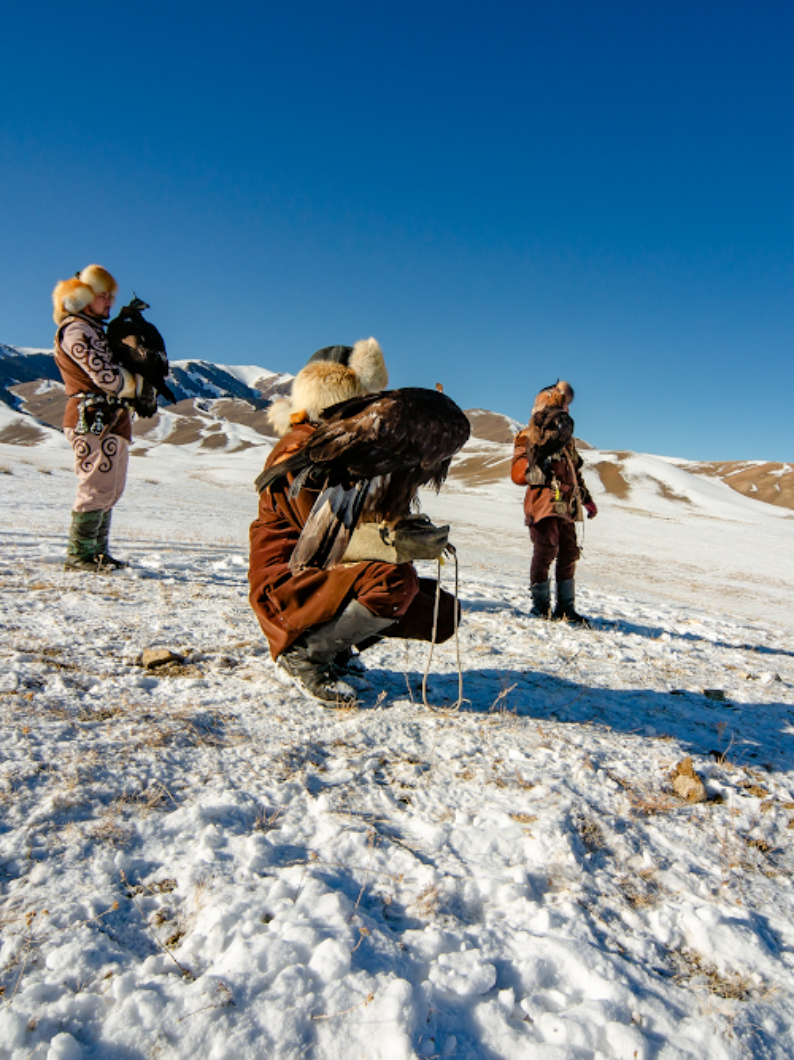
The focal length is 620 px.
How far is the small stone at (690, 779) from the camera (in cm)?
258.4
